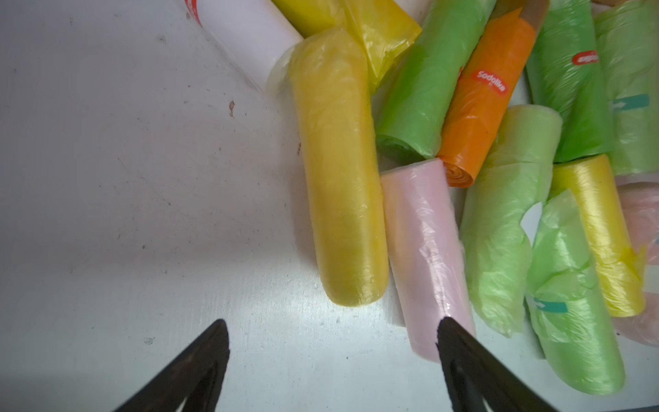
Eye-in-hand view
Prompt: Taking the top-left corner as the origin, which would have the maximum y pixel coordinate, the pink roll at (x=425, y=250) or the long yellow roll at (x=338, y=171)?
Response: The pink roll.

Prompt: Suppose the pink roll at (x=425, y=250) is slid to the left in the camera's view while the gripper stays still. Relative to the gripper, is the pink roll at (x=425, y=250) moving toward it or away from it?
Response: Toward it.

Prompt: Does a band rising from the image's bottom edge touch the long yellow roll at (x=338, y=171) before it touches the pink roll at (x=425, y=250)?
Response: No.

